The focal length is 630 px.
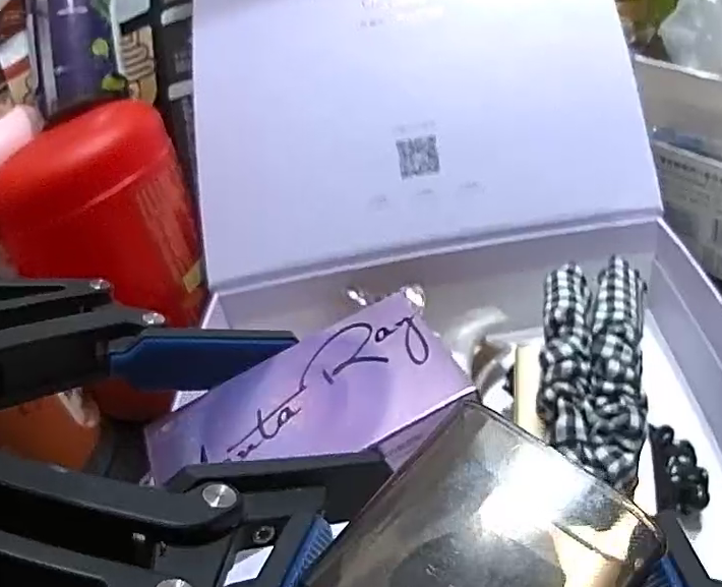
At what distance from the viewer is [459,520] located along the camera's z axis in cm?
8.8

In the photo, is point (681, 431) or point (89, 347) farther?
point (681, 431)

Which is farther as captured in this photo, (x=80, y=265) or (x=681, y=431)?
(x=80, y=265)

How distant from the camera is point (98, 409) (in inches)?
12.45

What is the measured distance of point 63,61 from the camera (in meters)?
0.307

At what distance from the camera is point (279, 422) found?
0.162 meters

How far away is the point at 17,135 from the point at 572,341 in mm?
317

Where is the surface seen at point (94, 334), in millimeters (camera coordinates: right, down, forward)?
(-75, 10, 164)

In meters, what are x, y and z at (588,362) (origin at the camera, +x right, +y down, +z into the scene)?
(0.068, 0.020, 0.178)

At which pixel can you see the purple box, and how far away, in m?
(315, 406), 0.162 m

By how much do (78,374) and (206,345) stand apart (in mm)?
39

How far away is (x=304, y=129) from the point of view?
0.989 feet

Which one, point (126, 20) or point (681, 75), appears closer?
point (681, 75)

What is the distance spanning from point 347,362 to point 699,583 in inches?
4.41

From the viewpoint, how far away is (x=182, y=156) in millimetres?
356

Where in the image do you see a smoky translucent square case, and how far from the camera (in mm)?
(488, 580), 81 mm

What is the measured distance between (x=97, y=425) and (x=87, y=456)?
0.019 metres

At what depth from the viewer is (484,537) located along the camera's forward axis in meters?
0.085

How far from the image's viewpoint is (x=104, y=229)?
0.271m
